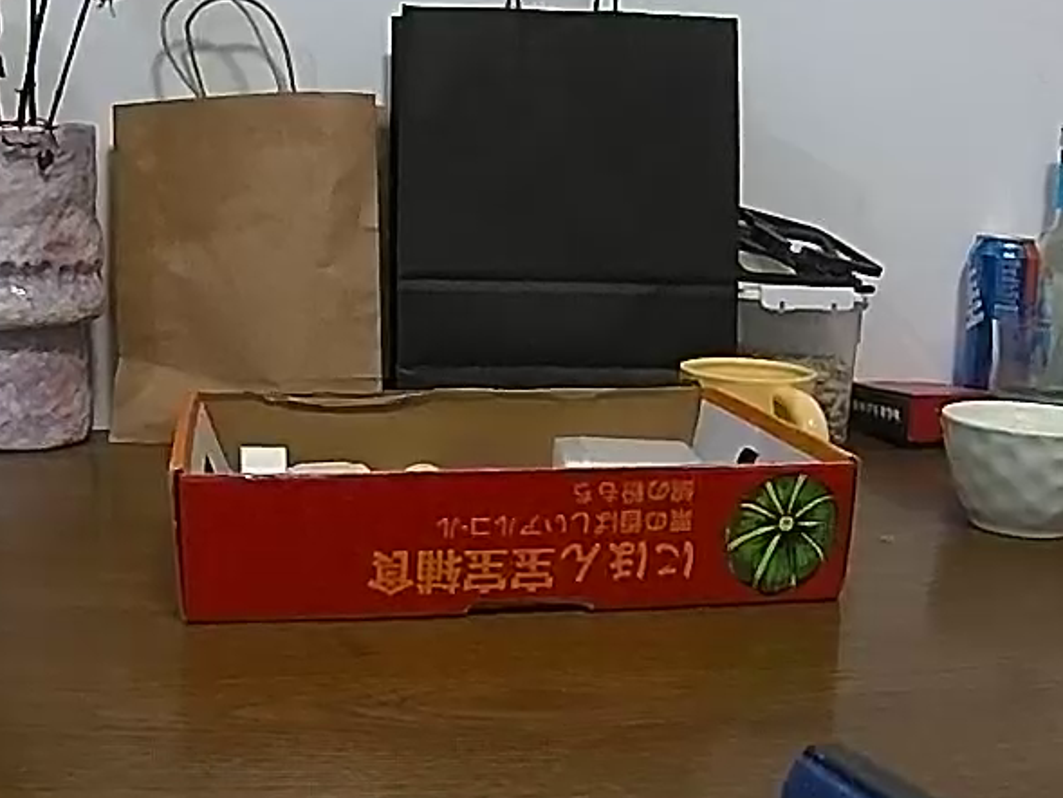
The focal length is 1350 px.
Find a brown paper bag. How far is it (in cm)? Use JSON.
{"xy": [248, 203], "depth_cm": 99.7}
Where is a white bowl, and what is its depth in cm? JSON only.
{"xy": [1029, 464], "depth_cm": 71.8}
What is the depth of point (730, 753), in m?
0.472
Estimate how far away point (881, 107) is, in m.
1.050
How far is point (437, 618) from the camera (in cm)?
61.4
